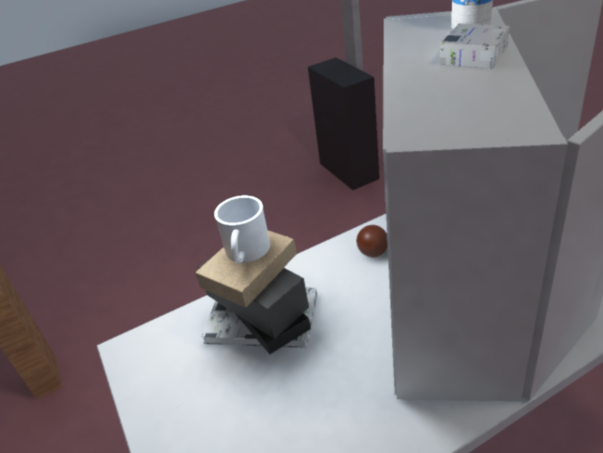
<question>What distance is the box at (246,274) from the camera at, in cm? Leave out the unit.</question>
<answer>89.3</answer>
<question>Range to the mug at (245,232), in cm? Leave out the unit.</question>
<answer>88.1</answer>
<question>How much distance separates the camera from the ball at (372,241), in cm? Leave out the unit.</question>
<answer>107.6</answer>
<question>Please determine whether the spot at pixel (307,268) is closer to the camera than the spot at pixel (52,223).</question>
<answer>yes</answer>
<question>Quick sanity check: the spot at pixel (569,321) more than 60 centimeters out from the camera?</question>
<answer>yes</answer>
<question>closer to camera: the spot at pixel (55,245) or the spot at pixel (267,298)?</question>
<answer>spot at pixel (267,298)</answer>
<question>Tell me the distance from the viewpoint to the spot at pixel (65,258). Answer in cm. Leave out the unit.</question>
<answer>235.5</answer>
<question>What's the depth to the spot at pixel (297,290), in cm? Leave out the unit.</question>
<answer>92.0</answer>
